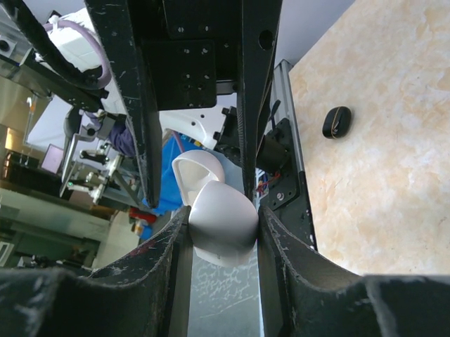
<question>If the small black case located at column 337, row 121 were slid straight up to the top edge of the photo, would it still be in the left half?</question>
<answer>no</answer>
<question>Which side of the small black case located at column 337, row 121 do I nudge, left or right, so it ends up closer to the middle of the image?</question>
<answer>right</answer>
